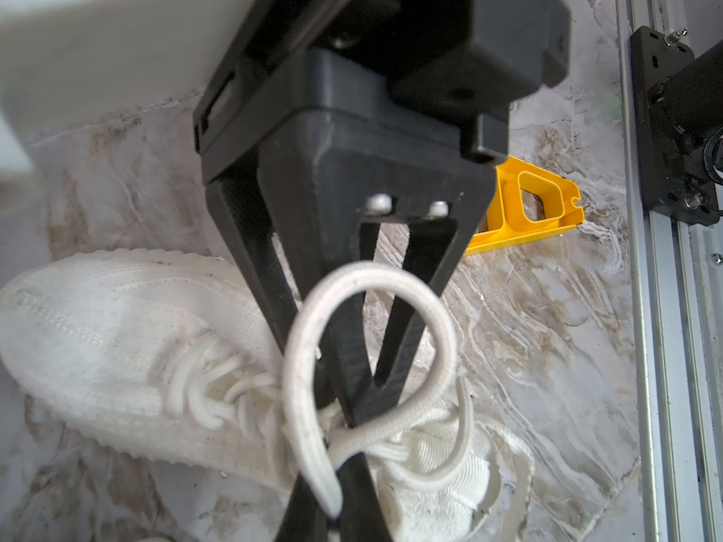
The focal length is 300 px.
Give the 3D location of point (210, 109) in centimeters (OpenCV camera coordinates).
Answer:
(-4.5, -4.4, 8.7)

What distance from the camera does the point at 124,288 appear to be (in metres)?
0.131

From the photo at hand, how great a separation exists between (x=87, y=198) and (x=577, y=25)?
1.521 ft

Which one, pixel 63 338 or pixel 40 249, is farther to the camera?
pixel 40 249

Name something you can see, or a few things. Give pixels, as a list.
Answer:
- thick white lace [295,376]

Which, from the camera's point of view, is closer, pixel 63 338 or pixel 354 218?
pixel 354 218

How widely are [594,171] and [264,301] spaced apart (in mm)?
318

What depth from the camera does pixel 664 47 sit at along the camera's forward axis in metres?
0.354

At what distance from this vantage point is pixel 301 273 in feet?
0.218

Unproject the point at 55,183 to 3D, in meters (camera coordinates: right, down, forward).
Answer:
(-0.173, -0.047, 0.158)

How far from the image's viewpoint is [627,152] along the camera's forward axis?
311mm

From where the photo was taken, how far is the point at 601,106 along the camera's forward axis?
31.8 cm

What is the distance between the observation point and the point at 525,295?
230 mm

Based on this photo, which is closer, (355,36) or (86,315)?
(355,36)

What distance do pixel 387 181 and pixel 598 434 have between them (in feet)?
0.801

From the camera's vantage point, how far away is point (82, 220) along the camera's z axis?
15.7 centimetres

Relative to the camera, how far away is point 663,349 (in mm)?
254

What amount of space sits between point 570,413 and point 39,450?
11.88 inches
